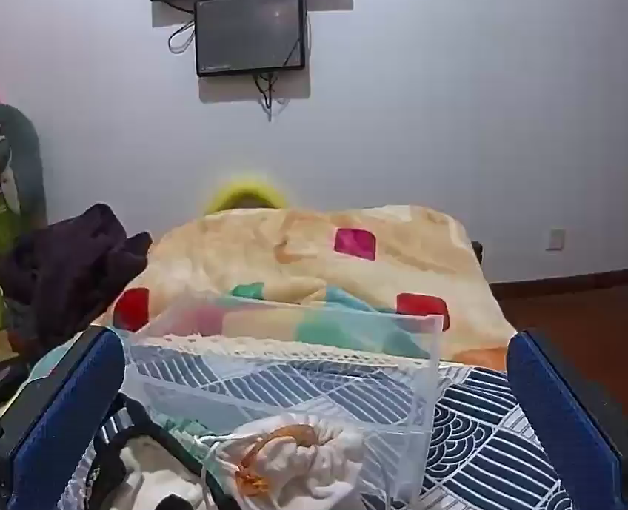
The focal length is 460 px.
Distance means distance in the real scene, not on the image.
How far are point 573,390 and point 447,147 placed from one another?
5.472 feet

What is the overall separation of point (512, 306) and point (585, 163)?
0.67m

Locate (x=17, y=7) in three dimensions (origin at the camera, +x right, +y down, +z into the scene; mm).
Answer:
(-1287, -1027, 1448)

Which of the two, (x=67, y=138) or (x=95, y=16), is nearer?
(x=95, y=16)

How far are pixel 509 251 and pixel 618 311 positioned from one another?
0.57 meters

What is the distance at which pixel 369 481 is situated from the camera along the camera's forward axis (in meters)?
0.28

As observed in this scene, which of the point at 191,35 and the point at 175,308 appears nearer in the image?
the point at 175,308

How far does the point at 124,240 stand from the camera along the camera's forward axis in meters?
0.94

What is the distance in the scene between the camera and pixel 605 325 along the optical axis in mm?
1546

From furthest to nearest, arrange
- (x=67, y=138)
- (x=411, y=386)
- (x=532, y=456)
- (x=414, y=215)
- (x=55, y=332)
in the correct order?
1. (x=67, y=138)
2. (x=414, y=215)
3. (x=55, y=332)
4. (x=411, y=386)
5. (x=532, y=456)

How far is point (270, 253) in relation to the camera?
0.89 m

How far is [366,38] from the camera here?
59.19 inches

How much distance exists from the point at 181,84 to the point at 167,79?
0.187 ft

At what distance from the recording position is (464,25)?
147.0 centimetres

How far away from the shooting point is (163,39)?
1.51 metres

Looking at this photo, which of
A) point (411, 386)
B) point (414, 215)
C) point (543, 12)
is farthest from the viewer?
point (543, 12)

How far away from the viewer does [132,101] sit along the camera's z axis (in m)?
1.59

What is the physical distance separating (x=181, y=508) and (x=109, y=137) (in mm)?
1713

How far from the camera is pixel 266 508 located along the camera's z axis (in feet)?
0.68

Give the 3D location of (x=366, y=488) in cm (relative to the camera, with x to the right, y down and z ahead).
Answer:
(3.6, 16.2, 28.6)

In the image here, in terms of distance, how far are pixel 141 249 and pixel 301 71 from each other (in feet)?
3.03

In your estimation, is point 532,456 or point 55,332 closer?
point 532,456

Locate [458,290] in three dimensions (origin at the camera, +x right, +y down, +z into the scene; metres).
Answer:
(0.254, 0.066, 0.781)
